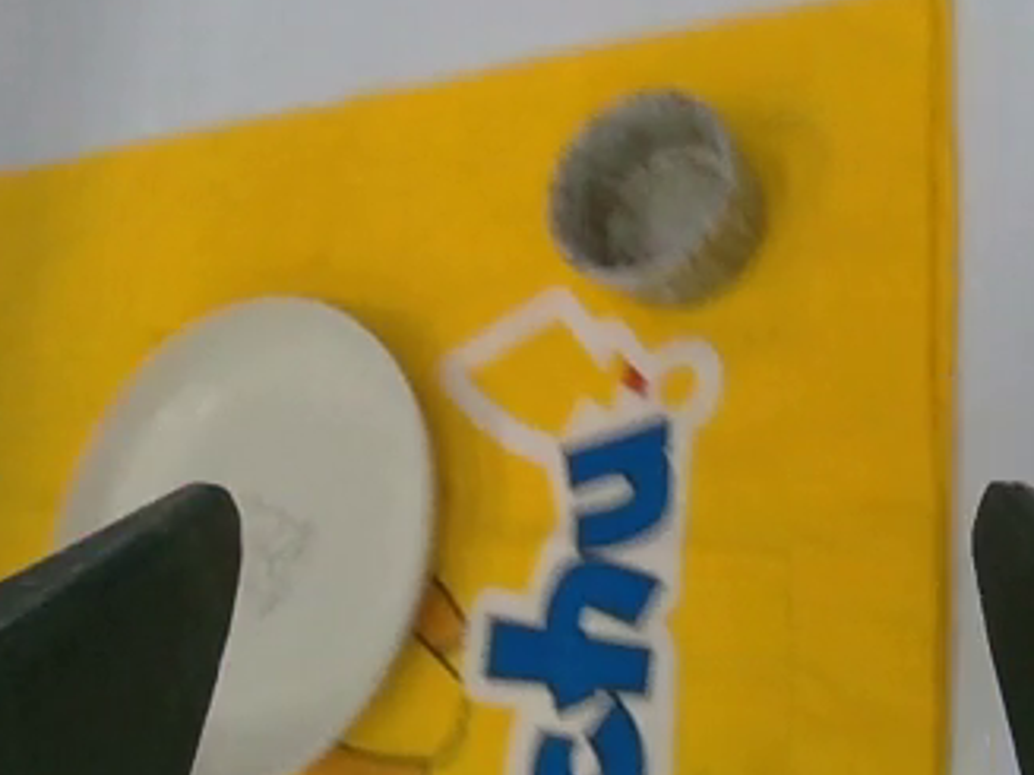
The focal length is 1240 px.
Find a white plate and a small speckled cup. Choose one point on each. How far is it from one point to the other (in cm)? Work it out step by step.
White plate: at (279, 406), depth ~ 51.5 cm
Small speckled cup: at (652, 188), depth ~ 46.2 cm
Gap across the image ~ 17.6 cm
Depth gap = 51.5 - 46.2 = 5.3 cm
Total distance = sqrt(gap across the image**2 + depth gap**2) = sqrt(17.6**2 + 5.3**2) = 18.4 cm
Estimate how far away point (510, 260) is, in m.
0.488
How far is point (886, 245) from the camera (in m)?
0.413
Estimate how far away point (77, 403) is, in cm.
58.9
